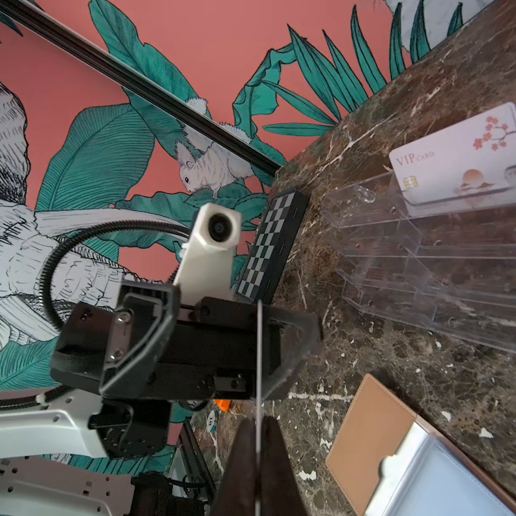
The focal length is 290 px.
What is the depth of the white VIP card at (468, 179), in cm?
18.5
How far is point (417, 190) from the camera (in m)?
0.23
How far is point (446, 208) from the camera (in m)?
0.22
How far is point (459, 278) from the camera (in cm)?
26.3
